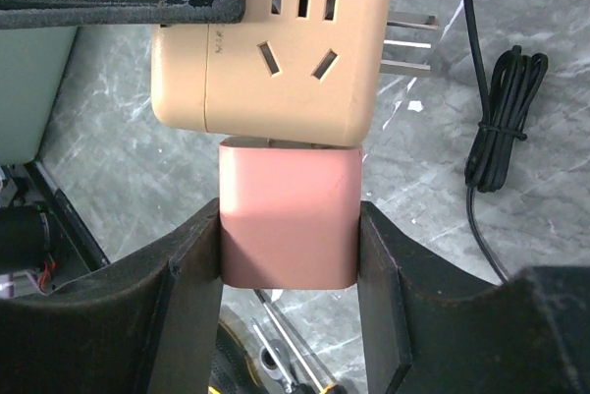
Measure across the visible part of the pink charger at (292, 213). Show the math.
True size ≈ 4.0 cm
Endpoints: (220, 212), (359, 214)
Apparent size = √((359 - 220)² + (214 - 212)²) = 139 px
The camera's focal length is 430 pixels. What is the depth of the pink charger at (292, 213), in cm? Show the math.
Depth = focal length · true size / apparent size = 430 · 4.0 / 139 = 12.4 cm
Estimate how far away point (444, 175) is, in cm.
21.5
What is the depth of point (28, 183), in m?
0.437
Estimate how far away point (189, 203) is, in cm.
31.7
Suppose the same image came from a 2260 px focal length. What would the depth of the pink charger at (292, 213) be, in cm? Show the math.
Depth = focal length · true size / apparent size = 2260 · 4.0 / 139 = 65.0 cm
